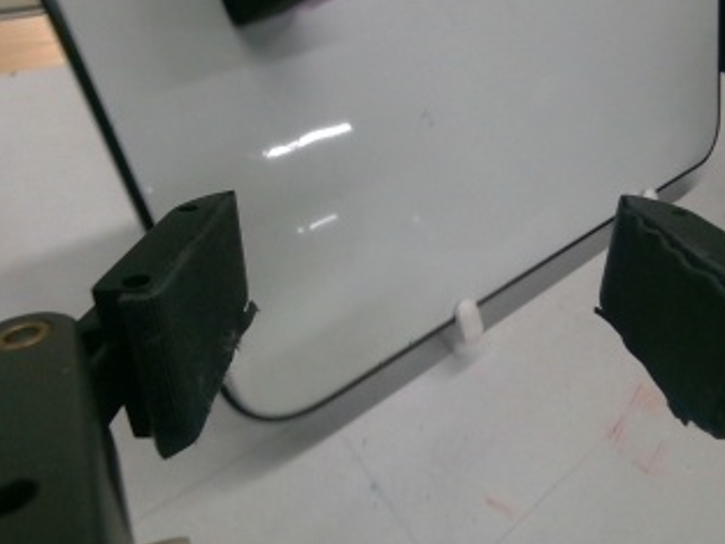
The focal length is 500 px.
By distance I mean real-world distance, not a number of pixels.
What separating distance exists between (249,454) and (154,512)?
0.134ft

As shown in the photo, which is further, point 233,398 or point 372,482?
point 372,482

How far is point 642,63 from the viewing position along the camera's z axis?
0.294 metres

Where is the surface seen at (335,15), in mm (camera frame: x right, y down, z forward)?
(-10, -94, 184)

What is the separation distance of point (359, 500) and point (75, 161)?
0.809ft

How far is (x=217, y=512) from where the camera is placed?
0.204m

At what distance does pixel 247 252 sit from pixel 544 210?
165 millimetres

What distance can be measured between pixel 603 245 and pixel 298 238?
0.230 m

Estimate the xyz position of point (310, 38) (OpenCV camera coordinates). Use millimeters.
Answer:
(-18, -83, 180)

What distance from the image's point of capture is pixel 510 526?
21.6 cm

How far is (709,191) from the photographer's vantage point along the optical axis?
15.02 inches

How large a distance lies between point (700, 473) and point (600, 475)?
58 millimetres

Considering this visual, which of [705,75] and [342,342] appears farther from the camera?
[705,75]

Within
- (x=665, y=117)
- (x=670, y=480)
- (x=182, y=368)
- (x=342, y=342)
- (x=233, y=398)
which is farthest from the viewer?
(x=665, y=117)

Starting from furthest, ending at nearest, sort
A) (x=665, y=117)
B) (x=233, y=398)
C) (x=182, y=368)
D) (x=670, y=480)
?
(x=665, y=117)
(x=670, y=480)
(x=233, y=398)
(x=182, y=368)

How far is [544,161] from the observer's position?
0.259 meters

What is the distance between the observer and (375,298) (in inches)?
8.45

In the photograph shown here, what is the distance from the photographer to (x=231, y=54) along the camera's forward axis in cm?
16.7

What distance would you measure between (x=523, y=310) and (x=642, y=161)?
130 mm

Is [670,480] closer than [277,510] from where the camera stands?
No

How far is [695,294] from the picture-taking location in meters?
0.076

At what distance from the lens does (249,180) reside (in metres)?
0.177

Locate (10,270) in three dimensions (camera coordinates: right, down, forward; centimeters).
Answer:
(-17.0, -0.1, 25.2)
